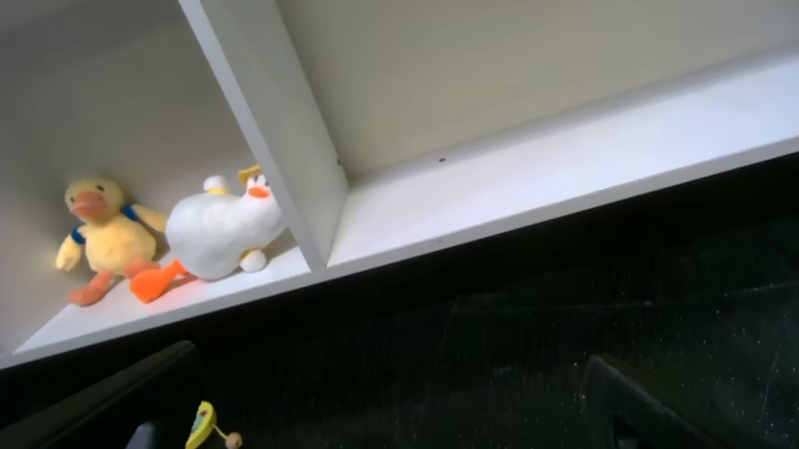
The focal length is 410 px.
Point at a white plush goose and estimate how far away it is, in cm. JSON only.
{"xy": [220, 237], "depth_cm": 32.3}
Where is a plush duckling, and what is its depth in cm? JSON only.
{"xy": [107, 231], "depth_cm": 41.3}
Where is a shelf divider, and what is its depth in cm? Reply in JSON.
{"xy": [270, 125], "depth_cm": 28.0}
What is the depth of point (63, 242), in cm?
42.3
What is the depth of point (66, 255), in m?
0.410
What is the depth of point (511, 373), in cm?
27.0
